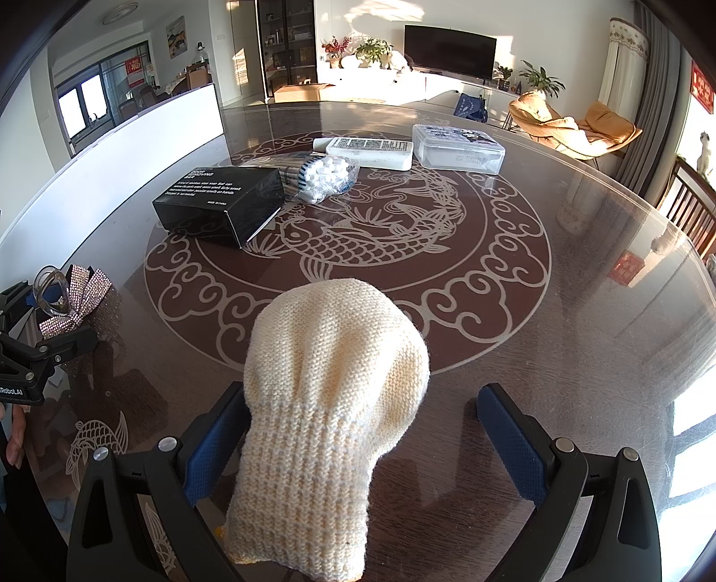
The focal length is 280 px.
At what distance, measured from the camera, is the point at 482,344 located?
0.140 metres

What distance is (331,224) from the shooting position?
0.200 meters

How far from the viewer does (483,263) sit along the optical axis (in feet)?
0.579

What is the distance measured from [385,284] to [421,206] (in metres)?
0.093

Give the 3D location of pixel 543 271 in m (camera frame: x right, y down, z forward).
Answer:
(0.135, -0.026, 0.172)

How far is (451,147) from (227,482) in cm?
32.0

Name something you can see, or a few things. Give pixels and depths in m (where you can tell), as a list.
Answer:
- glass table (560, 314)
- cream knitted mitten (331, 403): 0.075 m

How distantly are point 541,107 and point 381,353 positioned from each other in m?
2.303

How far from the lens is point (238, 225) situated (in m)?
0.176

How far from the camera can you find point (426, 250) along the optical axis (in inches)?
7.20

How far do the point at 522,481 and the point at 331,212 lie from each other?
0.688 feet

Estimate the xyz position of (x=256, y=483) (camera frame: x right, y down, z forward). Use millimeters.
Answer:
(-29, 49, 61)

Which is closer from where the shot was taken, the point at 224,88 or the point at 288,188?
the point at 288,188

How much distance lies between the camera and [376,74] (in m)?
2.063

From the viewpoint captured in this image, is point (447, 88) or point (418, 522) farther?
point (447, 88)

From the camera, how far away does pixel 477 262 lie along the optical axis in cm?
17.7

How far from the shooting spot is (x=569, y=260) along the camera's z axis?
182mm

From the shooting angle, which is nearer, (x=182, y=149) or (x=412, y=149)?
(x=412, y=149)
